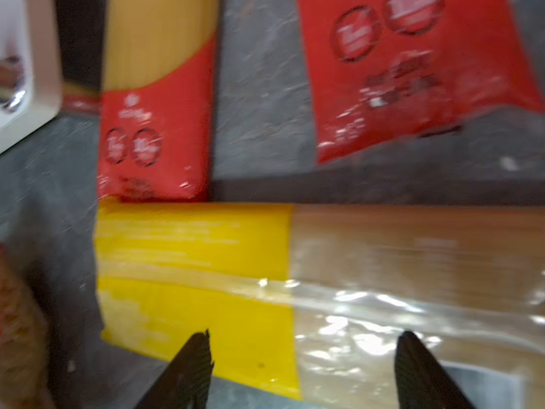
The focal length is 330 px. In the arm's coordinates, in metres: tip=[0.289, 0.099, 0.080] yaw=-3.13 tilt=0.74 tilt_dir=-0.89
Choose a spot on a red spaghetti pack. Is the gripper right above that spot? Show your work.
Red spaghetti pack: at (416, 58)
Going straight down, the gripper lands at: (349, 307)
Error right in the picture ~ 0.030 m
Error up in the picture ~ 0.090 m
Picture right, in the arm's axes = (cos(yaw), sin(yaw)) = (cos(-3.13), sin(-3.13)) = (-1.000, -0.012)
Picture up, in the arm's axes = (-sin(yaw), cos(yaw)) = (0.012, -1.000)
Move = error right * picture right + error up * picture up = 0.030 * (-1.000, -0.012) + 0.090 * (0.012, -1.000) = (-0.029, -0.090) m
New position = tip + move = (0.289, 0.099) + (-0.029, -0.090) = (0.260, 0.009) m
Distance to move = sqrt((-0.029)**2 + (-0.090)**2) = 0.095 m
Lined up (within 0.02 m)? 0.095 >= 0.02, so no
